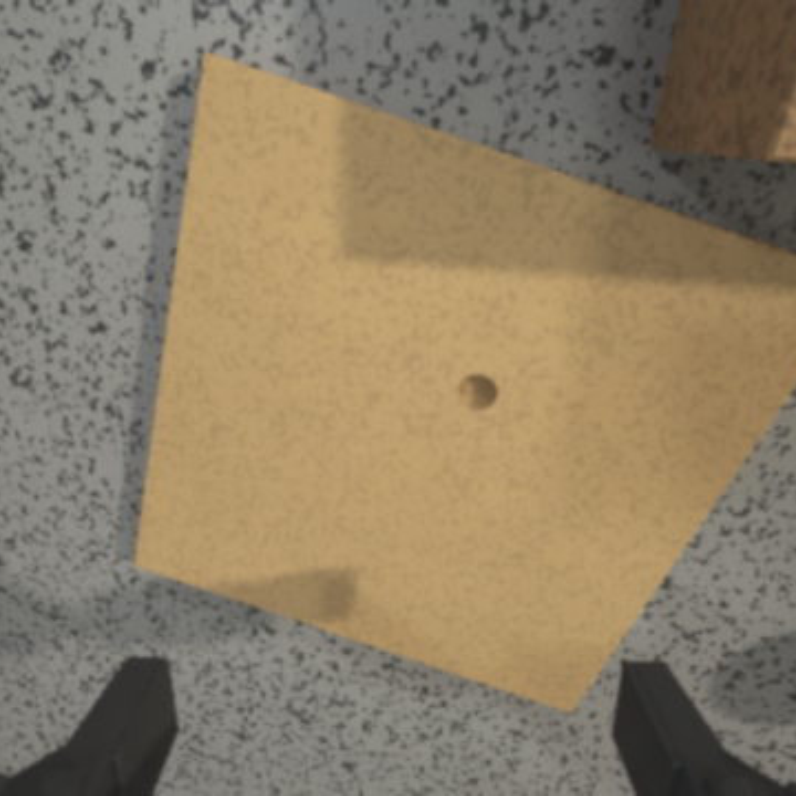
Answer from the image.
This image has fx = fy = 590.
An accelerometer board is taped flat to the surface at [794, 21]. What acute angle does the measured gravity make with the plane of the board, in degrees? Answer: 0
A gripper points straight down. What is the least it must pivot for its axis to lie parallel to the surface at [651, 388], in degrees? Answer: 90
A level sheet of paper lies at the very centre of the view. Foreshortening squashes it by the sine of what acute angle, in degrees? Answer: 64
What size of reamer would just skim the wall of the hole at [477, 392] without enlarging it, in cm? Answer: 1.2
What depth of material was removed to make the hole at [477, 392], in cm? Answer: 0.5
